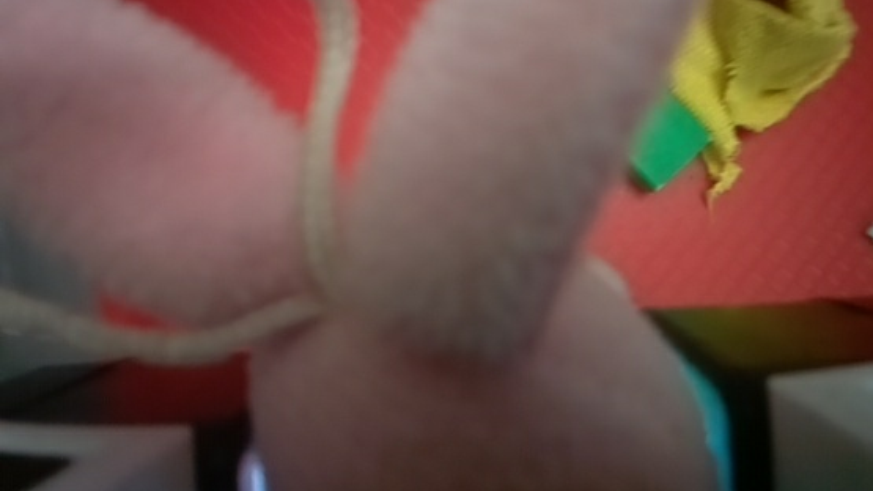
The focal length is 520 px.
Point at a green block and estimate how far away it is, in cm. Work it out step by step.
Location: (672, 137)
Edges: (633, 172), (691, 114)
Span in the image = sqrt((691 - 633)^2 + (172 - 114)^2) = 82 px
Real span: about 2.9 cm
Depth = focal length * real span / span in the image = 520 * 2.9 / 82 = 18.4 cm
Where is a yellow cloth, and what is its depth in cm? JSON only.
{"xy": [771, 35], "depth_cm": 15.6}
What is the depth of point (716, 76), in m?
0.179
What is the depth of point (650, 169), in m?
0.184
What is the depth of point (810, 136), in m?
0.194
